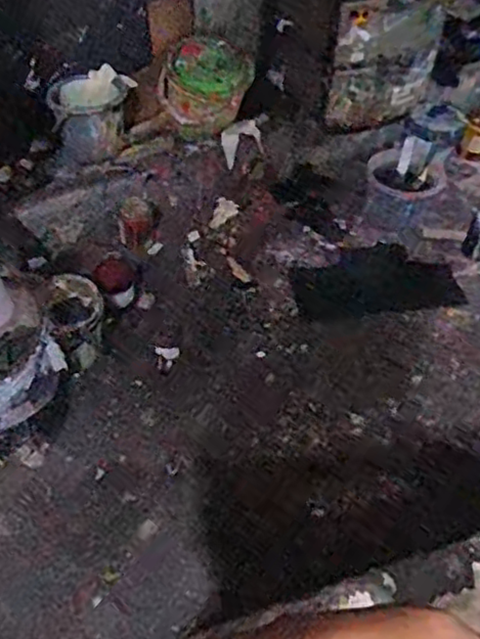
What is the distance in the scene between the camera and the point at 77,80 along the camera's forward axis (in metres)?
1.962

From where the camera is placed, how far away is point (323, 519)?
1.577 m

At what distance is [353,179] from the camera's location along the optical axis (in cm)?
215.2

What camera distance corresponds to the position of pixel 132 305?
6.020 feet

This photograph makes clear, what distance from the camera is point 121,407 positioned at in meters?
1.654

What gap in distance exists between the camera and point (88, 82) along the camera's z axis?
1951 millimetres

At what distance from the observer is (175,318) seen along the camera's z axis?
1.856m

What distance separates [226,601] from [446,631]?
3.393 ft

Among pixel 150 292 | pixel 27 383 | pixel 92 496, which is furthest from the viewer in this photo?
pixel 150 292

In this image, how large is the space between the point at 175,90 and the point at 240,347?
0.839 metres

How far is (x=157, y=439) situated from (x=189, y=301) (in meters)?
0.457

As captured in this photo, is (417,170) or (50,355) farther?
(417,170)

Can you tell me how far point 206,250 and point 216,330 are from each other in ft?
0.963

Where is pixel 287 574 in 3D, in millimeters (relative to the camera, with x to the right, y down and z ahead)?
(94, 551, 1529)

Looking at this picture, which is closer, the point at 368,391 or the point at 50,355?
the point at 50,355

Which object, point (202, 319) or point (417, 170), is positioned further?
point (417, 170)

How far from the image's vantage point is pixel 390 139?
7.250 feet

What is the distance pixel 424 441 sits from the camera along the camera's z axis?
1729mm

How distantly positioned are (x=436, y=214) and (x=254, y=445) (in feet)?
3.217

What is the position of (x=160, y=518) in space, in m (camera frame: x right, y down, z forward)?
(-0.187, 0.446, 1.525)

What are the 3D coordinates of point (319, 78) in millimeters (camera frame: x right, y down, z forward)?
(244, -756, 2039)

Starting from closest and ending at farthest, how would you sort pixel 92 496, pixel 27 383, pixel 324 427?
pixel 27 383 → pixel 92 496 → pixel 324 427

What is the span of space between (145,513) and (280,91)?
1.321m
